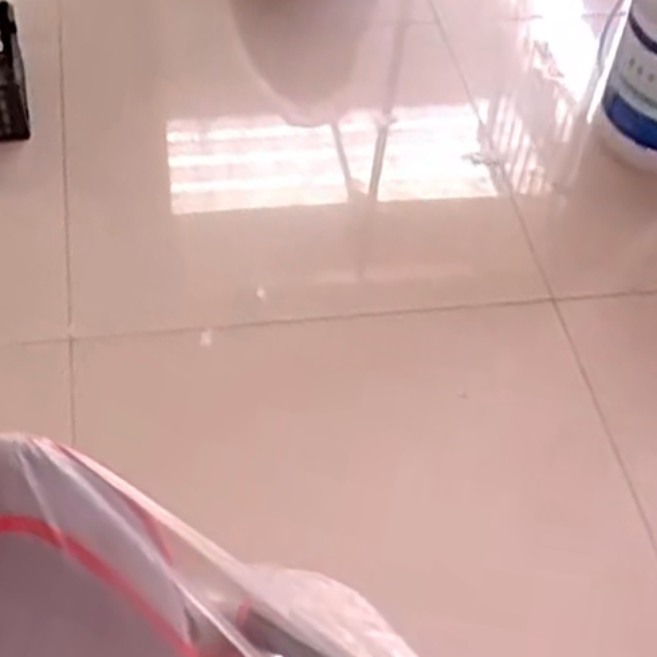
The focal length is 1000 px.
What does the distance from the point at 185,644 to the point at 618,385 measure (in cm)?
108.6

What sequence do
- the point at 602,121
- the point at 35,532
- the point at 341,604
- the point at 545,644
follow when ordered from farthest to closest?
1. the point at 602,121
2. the point at 545,644
3. the point at 341,604
4. the point at 35,532

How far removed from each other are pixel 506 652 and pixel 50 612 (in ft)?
3.381

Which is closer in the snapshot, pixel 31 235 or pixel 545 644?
pixel 545 644

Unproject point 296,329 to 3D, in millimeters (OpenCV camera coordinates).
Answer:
(-51, 2, 1593)

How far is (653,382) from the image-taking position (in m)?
1.607

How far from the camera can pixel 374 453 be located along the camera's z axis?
1.622m

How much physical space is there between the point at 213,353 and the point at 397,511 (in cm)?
38.7

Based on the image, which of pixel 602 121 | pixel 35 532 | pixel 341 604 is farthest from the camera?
pixel 602 121

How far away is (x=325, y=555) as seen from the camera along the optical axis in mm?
1626

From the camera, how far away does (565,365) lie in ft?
5.253

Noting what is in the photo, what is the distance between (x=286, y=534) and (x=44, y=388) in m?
0.459

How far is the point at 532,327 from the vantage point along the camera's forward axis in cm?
161.8

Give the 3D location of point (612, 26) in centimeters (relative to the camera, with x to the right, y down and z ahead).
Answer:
(55.5, -59.0, 201.9)

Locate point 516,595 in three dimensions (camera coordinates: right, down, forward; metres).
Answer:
(0.289, 0.411, 1.514)

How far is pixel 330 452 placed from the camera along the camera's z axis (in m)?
1.628

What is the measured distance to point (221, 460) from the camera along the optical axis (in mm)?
1622

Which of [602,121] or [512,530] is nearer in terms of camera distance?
[512,530]

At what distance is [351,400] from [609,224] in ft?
2.328

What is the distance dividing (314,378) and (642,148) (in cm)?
74.4

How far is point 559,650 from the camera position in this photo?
147.4cm

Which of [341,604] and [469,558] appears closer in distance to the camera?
[341,604]

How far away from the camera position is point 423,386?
1.577 m
